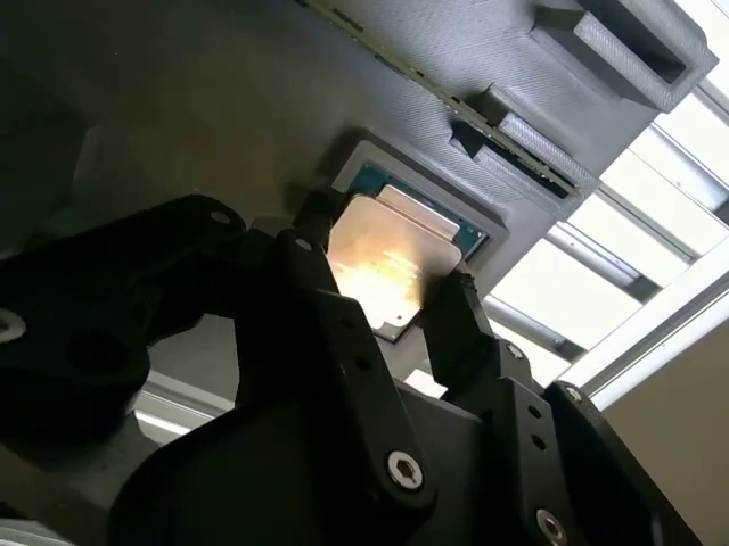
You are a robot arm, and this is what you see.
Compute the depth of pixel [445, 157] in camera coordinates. approx. 0.141 meters
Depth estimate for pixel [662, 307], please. approx. 0.187 meters
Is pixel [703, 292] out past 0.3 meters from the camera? no
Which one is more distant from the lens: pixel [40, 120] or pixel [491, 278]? pixel [491, 278]
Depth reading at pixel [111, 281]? approx. 0.077 meters
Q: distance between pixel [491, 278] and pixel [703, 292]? approx. 0.094 meters
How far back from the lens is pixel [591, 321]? approx. 0.189 meters
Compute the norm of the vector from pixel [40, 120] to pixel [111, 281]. approx. 0.089 meters
